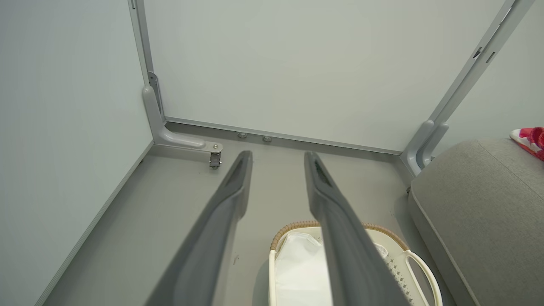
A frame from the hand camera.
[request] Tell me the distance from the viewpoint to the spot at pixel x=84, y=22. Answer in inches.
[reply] 13.5 inches.
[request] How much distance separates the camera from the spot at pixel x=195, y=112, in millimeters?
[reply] 769 millimeters.
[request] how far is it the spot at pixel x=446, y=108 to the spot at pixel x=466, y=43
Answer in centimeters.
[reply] 22.3 centimeters.
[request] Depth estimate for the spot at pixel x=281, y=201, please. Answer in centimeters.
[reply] 68.9 centimeters.
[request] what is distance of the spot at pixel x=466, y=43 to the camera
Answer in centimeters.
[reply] 59.3 centimeters.
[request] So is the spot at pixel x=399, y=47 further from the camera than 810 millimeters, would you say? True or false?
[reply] False.
